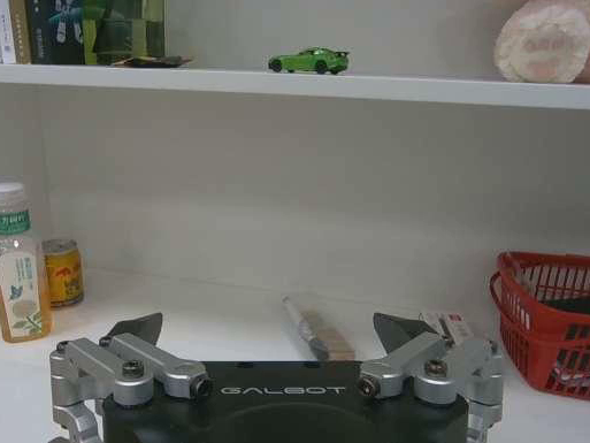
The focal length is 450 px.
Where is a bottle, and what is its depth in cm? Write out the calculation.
Position in the image: (18, 262)
Endpoints: (5, 182), (29, 340)
Apparent size = √((29 - 5)² + (340 - 182)²) = 160 px
Physical size ≈ 20.8 cm
Distance from the camera = focal length × physical size / apparent size = 450 × 20.8 / 160 = 58.5 cm
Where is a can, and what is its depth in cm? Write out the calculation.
Position in the image: (62, 272)
Endpoints: (60, 239), (68, 305)
Apparent size = √((68 - 60)² + (305 - 239)²) = 66 px
Physical size ≈ 9.7 cm
Distance from the camera = focal length × physical size / apparent size = 450 × 9.7 / 66 = 66.1 cm
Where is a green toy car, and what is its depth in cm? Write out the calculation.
Position in the image: (308, 60)
Endpoints: (268, 60), (349, 60)
Apparent size = 349 - 268 = 81 px
Physical size ≈ 8.2 cm
Distance from the camera = focal length × physical size / apparent size = 450 × 8.2 / 81 = 45.6 cm
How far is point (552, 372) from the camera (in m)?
0.509
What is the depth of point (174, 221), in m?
0.744
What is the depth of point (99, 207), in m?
0.768
